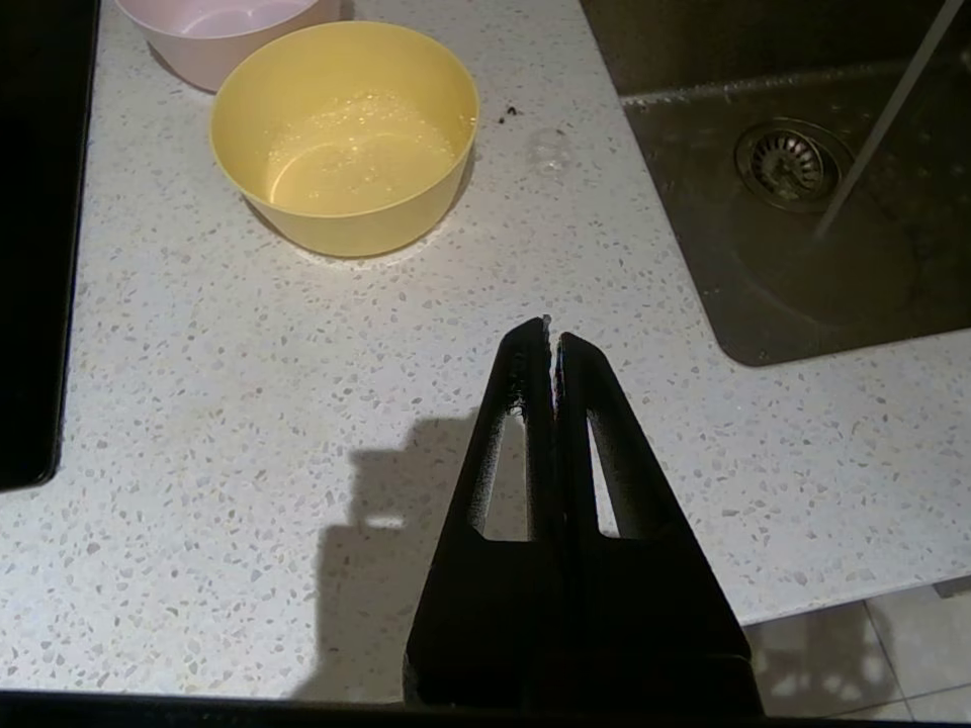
1. Tell me if the yellow bowl at (343, 114) is wider than 30 cm.
No.
2. Work out how far the yellow bowl at (343, 114) is from the camera's viewpoint.
Approx. 33.5 cm.
